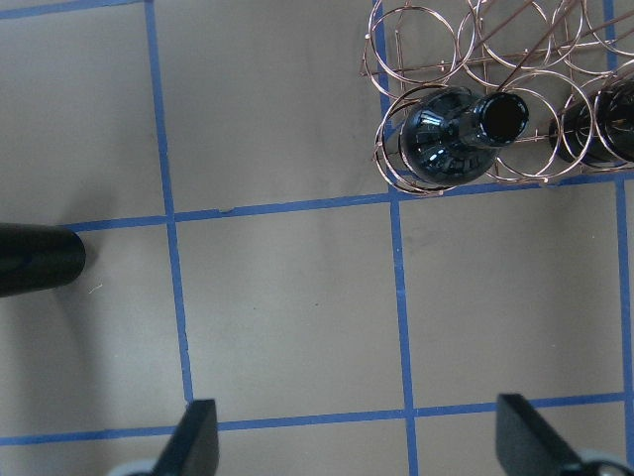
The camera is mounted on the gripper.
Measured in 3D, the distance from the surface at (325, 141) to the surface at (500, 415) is 38.5 centimetres.
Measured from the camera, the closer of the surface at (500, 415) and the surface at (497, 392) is the surface at (500, 415).
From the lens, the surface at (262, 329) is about 50.7 centimetres away.
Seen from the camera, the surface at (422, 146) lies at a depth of 32.1 centimetres.
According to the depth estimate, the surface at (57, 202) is 50.6 centimetres from the camera.
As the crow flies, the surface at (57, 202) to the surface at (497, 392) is 52.9 centimetres.
